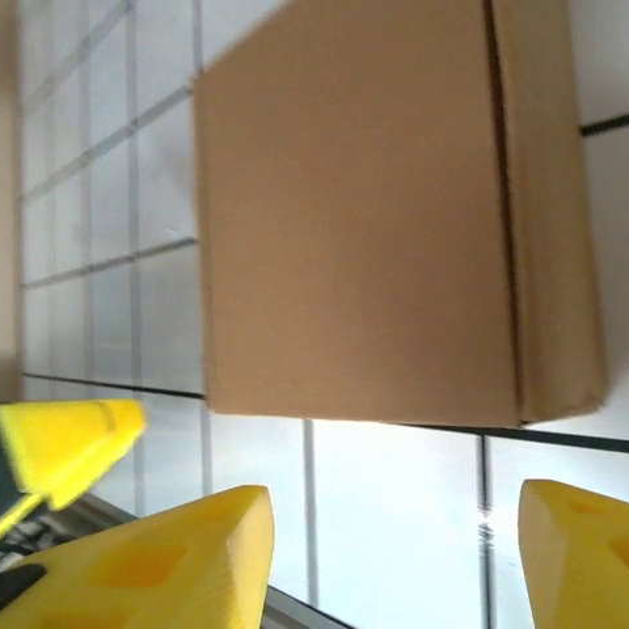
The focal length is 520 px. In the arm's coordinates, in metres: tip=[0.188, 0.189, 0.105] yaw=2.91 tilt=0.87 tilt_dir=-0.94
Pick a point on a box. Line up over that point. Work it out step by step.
Box: pixel (399, 269)
Spot straight below the gripper: (595, 437)
Offset right in the picture ≈ -0.035 m
Offset up in the picture ≈ 0.052 m
Picture right, in the arm's axes = (cos(yaw), sin(yaw)) = (cos(2.91), sin(2.91)) = (-0.973, 0.230)
Picture up, in the arm's axes = (-sin(yaw), cos(yaw)) = (-0.230, -0.973)
Move = offset right × picture right + offset up × picture up = -0.035 × (-0.973, 0.230) + 0.052 × (-0.230, -0.973) = (0.022, -0.059) m
New position = tip + move = (0.188, 0.189) + (0.022, -0.059) = (0.210, 0.130) m
Distance to move = √(0.022² + (-0.059)²) = 0.063 m
Lined up already (within 0.02 m)? 0.063 ≥ 0.02, so no
